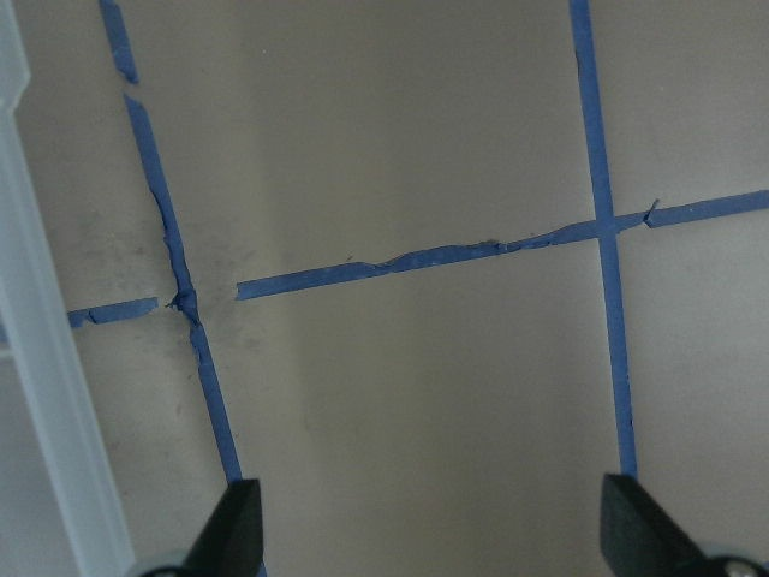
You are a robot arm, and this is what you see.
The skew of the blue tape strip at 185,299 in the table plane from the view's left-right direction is 80 degrees.
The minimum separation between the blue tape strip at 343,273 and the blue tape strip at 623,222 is 11 millimeters.
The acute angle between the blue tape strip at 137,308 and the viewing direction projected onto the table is 77 degrees.
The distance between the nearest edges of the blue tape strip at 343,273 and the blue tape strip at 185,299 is 23 millimeters.
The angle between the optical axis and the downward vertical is 12 degrees.
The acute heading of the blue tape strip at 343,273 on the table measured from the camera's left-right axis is 10 degrees.
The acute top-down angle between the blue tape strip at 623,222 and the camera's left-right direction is 18 degrees.
